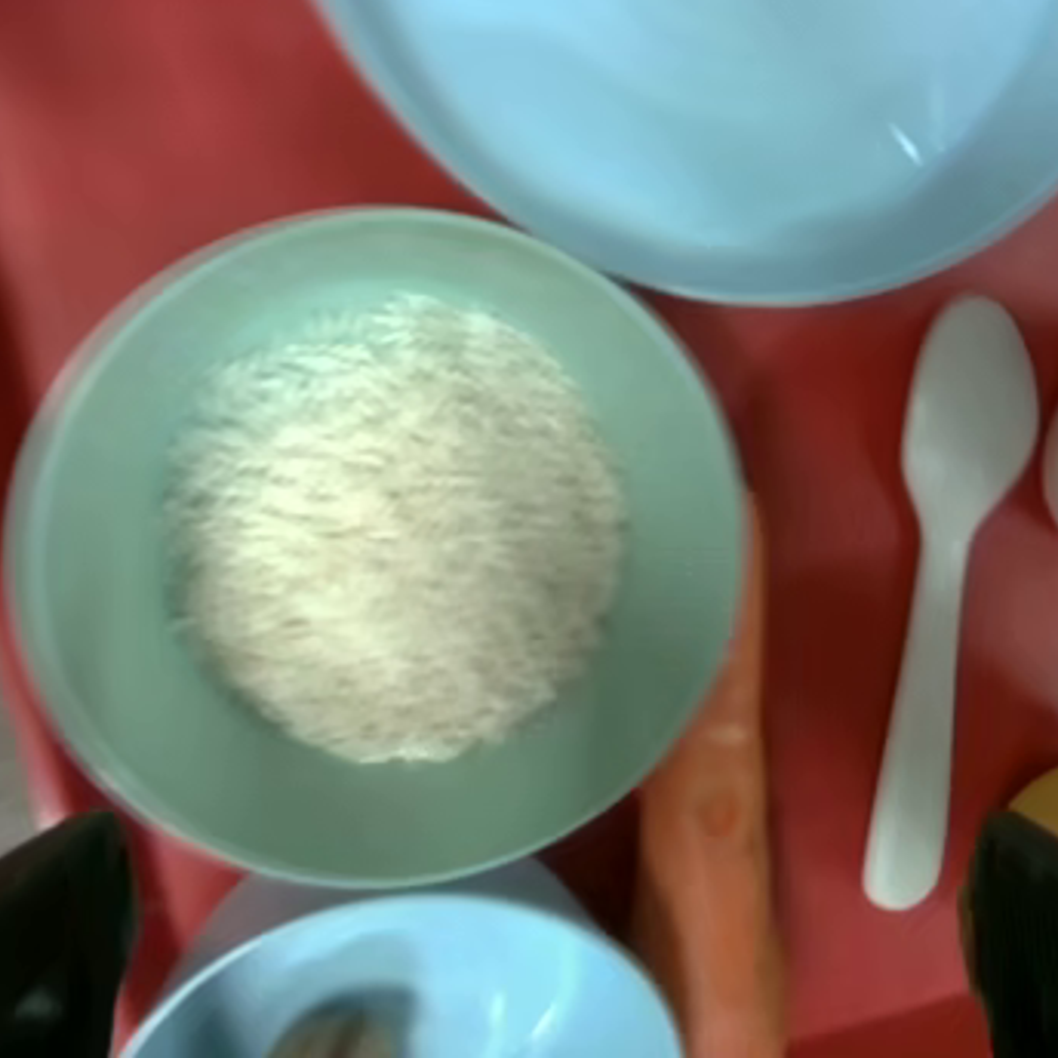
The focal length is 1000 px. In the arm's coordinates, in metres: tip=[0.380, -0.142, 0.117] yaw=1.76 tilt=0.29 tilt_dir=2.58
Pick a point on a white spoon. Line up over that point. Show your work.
White spoon: pixel (970, 413)
Where the gripper would land: (444, 543)
Gap right in the picture ≈ 0.120 m
Gap up in the picture ≈ 0.023 m
Picture right, in the arm's axes = (cos(yaw), sin(yaw)) = (cos(1.76), sin(1.76)) = (-0.188, 0.982)
Picture up, in the arm's axes = (-sin(yaw), cos(yaw)) = (-0.982, -0.188)
Move = gap right × picture right + gap up × picture up = 0.120 × (-0.188, 0.982) + 0.023 × (-0.982, -0.188) = (-0.045, 0.114) m
New position = tip + move = (0.380, -0.142) + (-0.045, 0.114) = (0.335, -0.028) m
Length of the move = √((-0.045)² + 0.114²) = 0.123 m
Lined up before moving (within 0.02 m)? 0.123 ≥ 0.02, so no
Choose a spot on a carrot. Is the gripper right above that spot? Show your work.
Carrot: pixel (702, 914)
Where the gripper would land: (444, 543)
Gap right in the picture ≈ 0.053 m
Gap up in the picture ≈ -0.084 m
Picture right, in the arm's axes = (cos(yaw), sin(yaw)) = (cos(1.76), sin(1.76)) = (-0.188, 0.982)
Picture up, in the arm's axes = (-sin(yaw), cos(yaw)) = (-0.982, -0.188)
Move = gap right × picture right + gap up × picture up = 0.053 × (-0.188, 0.982) + (-0.084) × (-0.982, -0.188) = (0.073, 0.068) m
New position = tip + move = (0.380, -0.142) + (0.073, 0.068) = (0.453, -0.074) m
Length of the move = √(0.073² + 0.068²) = 0.100 m
Lined up (within 0.02 m)? 0.100 ≥ 0.02, so no
